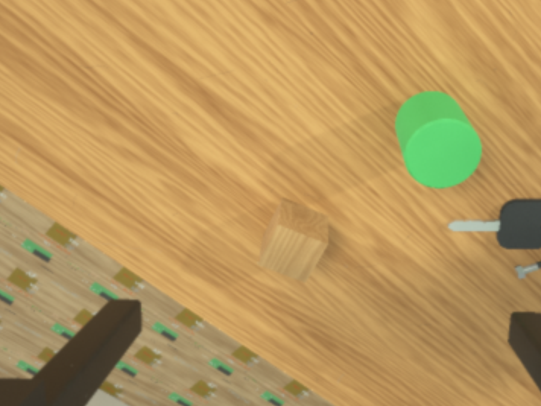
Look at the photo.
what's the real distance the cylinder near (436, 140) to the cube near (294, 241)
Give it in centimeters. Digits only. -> 8
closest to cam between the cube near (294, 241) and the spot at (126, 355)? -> cube near (294, 241)
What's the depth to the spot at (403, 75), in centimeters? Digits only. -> 22
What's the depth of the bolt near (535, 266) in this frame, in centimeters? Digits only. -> 26
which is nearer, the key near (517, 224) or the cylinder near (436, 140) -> cylinder
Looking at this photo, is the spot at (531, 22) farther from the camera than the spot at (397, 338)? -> No.
